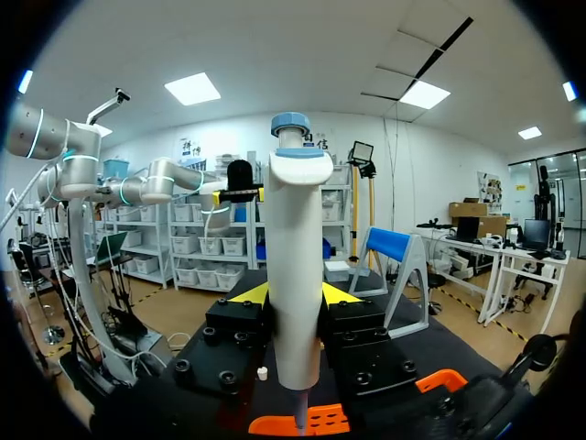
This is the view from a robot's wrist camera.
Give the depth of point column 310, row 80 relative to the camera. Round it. 190cm.
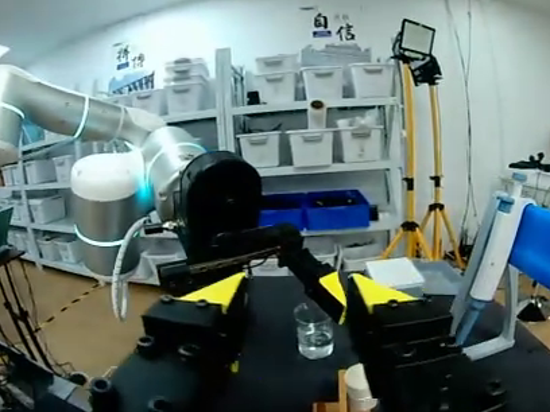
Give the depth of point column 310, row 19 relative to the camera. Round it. 205cm.
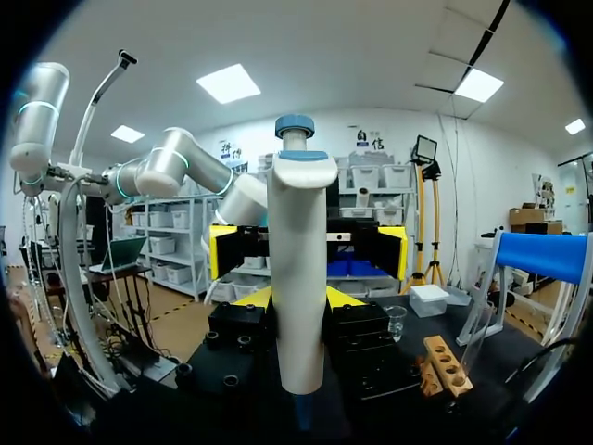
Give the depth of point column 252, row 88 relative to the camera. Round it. 190cm.
